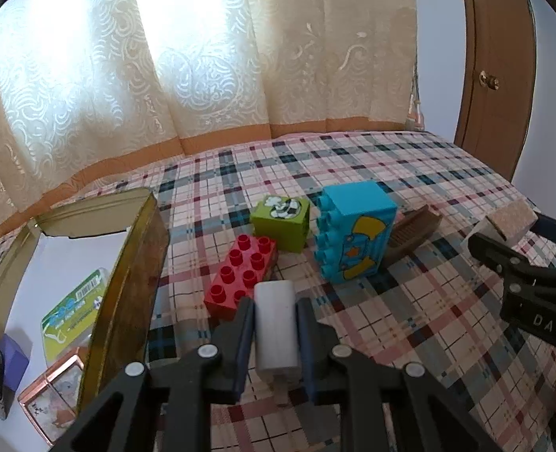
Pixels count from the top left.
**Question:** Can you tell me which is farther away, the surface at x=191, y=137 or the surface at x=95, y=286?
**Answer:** the surface at x=191, y=137

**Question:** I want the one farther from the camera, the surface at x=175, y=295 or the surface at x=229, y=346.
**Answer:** the surface at x=175, y=295

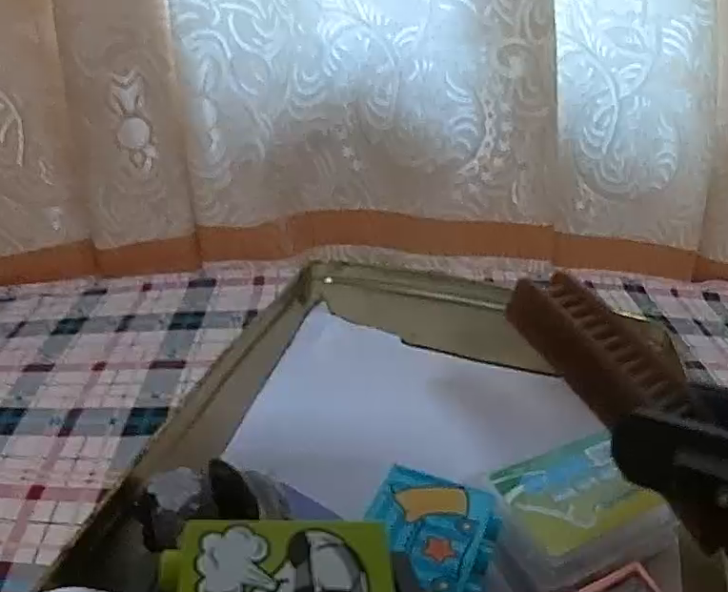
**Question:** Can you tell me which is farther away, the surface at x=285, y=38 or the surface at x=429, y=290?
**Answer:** the surface at x=285, y=38

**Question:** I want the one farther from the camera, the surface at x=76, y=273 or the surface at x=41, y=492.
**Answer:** the surface at x=76, y=273

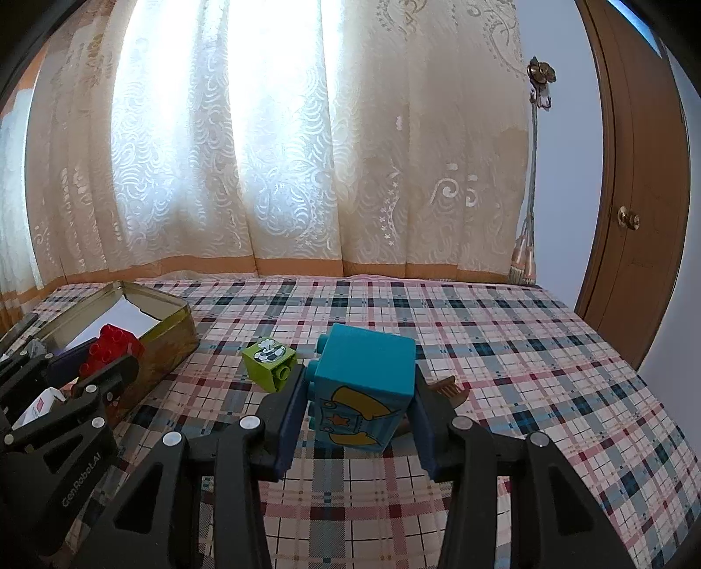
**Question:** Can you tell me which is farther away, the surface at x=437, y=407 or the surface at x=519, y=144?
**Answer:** the surface at x=519, y=144

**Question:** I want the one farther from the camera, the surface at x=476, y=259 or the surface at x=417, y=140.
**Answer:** the surface at x=476, y=259

